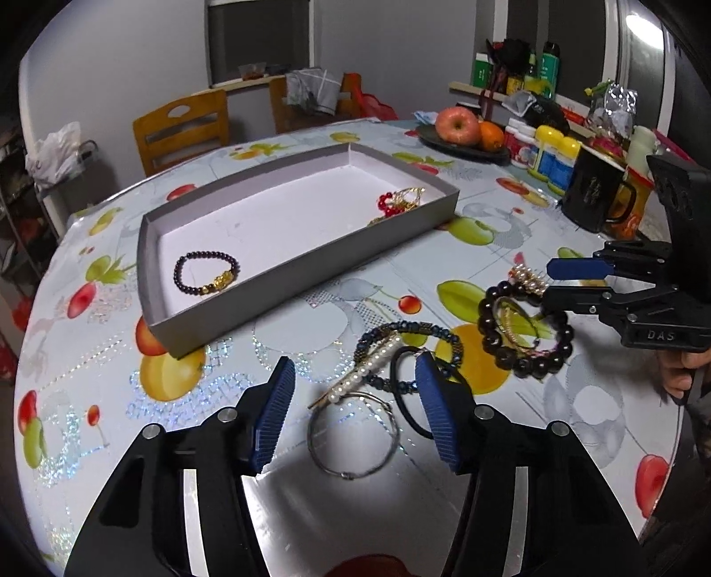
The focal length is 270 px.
1. From where this photo was taken, how far away is point (505, 160) (centimeters)?
46.8
2. Quick one: point (356, 492) or point (508, 211), which is farther out from the camera?
point (508, 211)
3. Estimate the extra distance from the camera to point (264, 153) compared with point (280, 278). Measure in centimeters.
26.6
4. Next, the distance between point (568, 396) and point (264, 153). Measure in centimeters.
54.8
5. Find the distance between point (505, 160) and point (356, 492). Measure in centimeters.
61.0
